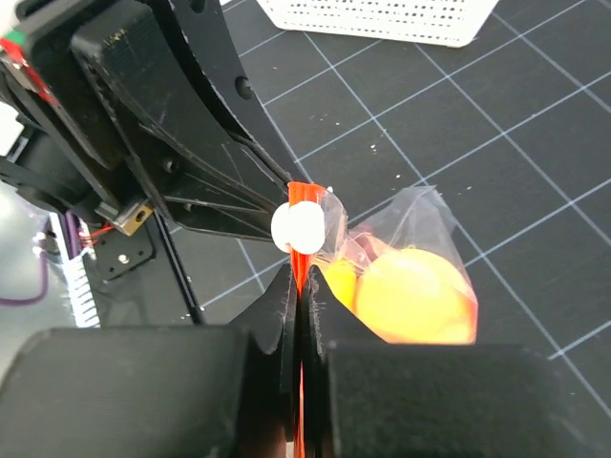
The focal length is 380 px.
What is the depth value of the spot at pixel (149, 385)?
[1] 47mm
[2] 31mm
[2] 31mm
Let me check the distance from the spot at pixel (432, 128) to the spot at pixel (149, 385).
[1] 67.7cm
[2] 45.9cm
[2] 45.9cm
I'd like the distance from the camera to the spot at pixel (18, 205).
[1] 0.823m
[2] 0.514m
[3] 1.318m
[2] 0.514m
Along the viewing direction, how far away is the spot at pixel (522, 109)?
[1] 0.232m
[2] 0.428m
[2] 0.428m
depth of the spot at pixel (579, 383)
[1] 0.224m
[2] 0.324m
[2] 0.324m
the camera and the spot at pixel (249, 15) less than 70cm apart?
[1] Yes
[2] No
[1] Yes
